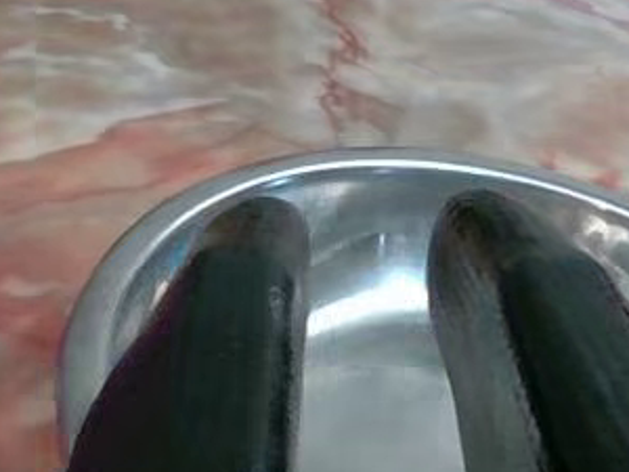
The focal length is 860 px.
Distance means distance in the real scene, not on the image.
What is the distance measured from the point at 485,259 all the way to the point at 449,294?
1.3 centimetres

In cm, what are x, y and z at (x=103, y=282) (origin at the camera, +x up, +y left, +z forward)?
(-1.0, 4.6, 18.7)

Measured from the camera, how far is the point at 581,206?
0.793ft

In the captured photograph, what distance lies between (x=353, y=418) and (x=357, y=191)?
5.9cm

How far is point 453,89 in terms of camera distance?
1.353ft

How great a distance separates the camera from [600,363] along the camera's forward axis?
0.216ft

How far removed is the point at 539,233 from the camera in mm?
85

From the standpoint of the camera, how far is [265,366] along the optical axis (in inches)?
2.66

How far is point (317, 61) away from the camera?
421 mm

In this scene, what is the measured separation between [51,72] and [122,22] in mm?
77

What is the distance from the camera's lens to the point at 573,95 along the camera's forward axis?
425 millimetres

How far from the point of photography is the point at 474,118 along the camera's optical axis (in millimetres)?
385

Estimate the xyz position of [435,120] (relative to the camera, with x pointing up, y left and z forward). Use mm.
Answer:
(51, -54, 378)

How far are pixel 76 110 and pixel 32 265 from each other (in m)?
0.107

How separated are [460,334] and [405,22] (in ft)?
1.413

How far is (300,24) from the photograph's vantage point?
0.468m

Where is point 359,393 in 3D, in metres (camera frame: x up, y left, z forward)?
(-0.040, -0.012, 0.222)

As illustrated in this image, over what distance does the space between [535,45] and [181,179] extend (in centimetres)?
26.6
